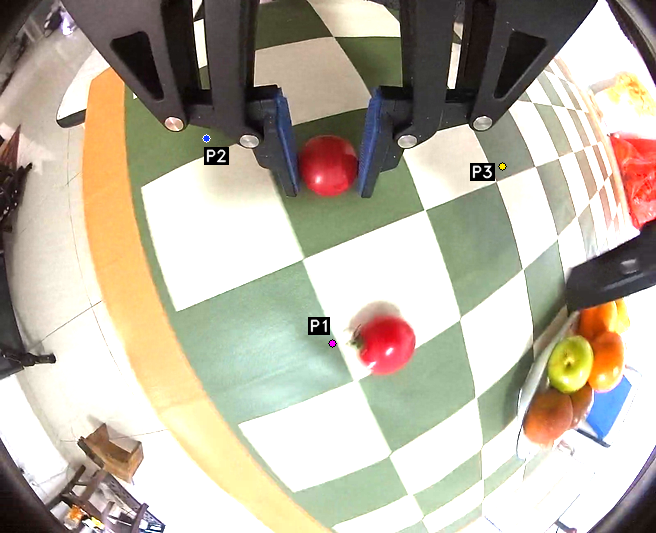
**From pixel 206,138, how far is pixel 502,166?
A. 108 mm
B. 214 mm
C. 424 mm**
B

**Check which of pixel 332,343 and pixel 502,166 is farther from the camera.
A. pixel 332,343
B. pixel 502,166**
B

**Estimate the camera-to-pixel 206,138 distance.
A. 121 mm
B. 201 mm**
A

